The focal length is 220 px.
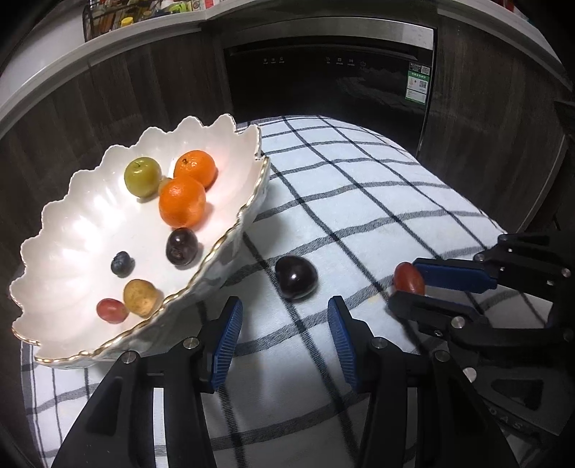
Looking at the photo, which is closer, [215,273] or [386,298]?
[215,273]

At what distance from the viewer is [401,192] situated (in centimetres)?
19.6

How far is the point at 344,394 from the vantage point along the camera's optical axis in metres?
0.099

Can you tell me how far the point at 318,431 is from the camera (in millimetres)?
86

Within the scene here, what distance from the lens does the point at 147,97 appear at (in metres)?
0.422

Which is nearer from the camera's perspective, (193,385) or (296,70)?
(193,385)

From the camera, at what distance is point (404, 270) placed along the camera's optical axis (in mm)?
120

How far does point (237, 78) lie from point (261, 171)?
64.5 cm

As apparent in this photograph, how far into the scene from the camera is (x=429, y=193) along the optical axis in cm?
19.1

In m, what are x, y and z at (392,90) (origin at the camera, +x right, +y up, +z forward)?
(0.222, 0.317, 0.332)

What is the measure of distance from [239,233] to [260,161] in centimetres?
5.7

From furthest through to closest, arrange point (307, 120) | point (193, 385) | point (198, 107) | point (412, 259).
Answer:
1. point (198, 107)
2. point (307, 120)
3. point (412, 259)
4. point (193, 385)

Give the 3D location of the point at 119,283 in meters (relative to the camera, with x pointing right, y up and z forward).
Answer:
(-0.144, -0.033, 0.151)

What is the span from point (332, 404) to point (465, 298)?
0.394 feet

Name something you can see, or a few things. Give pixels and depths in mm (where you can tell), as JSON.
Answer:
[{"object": "dark plum", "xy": [297, 277], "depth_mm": 131}, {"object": "green apple", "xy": [142, 175], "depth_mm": 197}, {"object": "white scalloped bowl", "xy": [71, 230]}, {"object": "black built-in appliance", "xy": [331, 72], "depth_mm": 381}]

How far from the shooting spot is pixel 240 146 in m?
0.183

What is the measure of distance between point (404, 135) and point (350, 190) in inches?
13.02

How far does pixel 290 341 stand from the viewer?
124 mm
